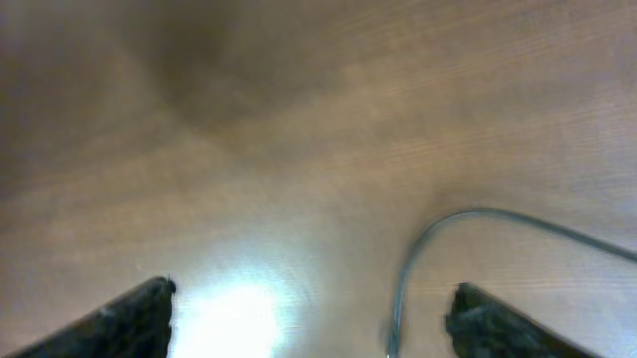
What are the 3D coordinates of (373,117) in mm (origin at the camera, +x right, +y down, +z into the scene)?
(43, -44, 237)

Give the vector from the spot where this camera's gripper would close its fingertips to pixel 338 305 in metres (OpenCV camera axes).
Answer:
(0.020, 0.070, 0.171)

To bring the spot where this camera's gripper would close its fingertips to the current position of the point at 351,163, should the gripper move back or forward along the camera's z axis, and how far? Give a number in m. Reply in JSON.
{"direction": "forward", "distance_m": 0.153}

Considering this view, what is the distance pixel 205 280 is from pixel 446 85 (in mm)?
280

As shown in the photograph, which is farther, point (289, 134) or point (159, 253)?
point (159, 253)

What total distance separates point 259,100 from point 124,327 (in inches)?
8.90

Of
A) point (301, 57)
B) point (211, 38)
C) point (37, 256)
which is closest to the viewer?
point (301, 57)

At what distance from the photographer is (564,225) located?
197 millimetres

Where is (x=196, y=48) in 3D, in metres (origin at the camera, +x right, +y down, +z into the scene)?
(-0.109, -0.119, 0.295)

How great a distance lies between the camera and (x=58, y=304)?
44.1 centimetres

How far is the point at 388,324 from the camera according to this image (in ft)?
0.822

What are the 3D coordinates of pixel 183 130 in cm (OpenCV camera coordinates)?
(-12.8, -4.6, 31.2)

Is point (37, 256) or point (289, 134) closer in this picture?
point (289, 134)

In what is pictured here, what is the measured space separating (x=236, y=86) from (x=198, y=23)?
0.071 meters

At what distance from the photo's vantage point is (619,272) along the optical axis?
7.43 inches

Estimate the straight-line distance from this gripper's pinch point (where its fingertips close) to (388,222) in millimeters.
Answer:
156

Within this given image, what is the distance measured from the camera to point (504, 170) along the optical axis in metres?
0.207

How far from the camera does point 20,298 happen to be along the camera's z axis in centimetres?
48.2

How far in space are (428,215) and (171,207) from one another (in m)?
0.249

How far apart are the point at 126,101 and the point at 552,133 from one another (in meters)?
0.378

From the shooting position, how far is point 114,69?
1.121 feet

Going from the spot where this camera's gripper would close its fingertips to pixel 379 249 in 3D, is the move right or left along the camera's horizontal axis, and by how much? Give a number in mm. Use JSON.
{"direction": "right", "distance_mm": 49}

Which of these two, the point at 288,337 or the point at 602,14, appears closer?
the point at 602,14

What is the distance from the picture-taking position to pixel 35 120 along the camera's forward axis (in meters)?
0.413

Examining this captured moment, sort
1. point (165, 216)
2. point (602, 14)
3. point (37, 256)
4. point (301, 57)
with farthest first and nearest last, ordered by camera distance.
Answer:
1. point (37, 256)
2. point (165, 216)
3. point (301, 57)
4. point (602, 14)

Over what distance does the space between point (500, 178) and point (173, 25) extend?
0.307 metres

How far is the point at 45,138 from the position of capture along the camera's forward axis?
409 millimetres
